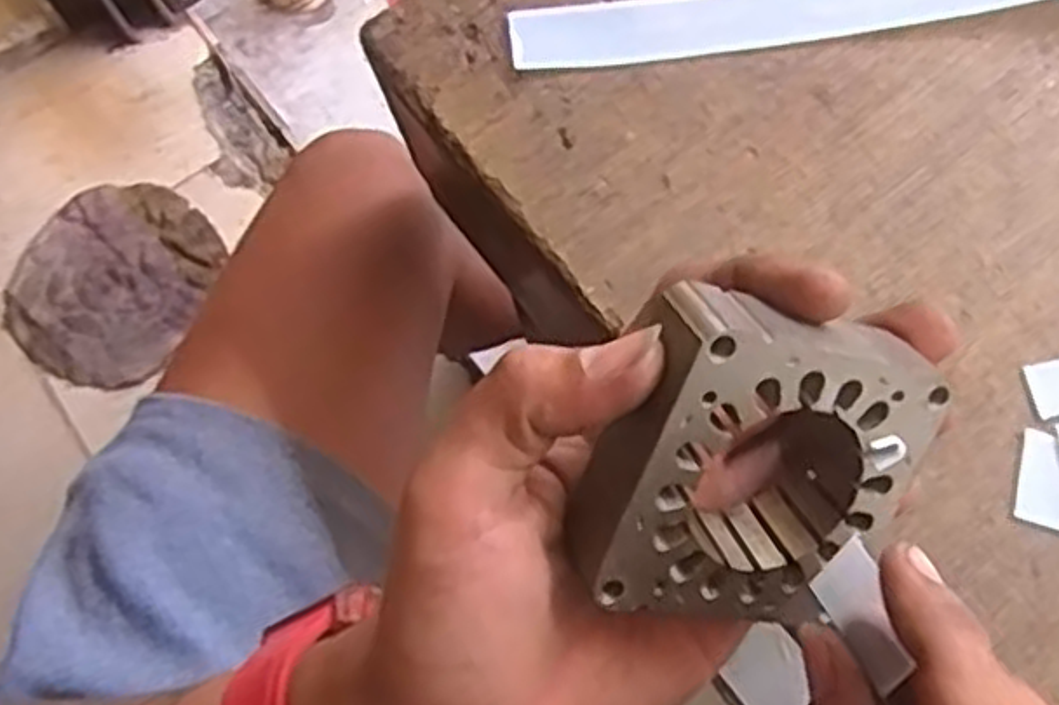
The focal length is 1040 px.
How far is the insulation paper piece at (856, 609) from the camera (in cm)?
24.3
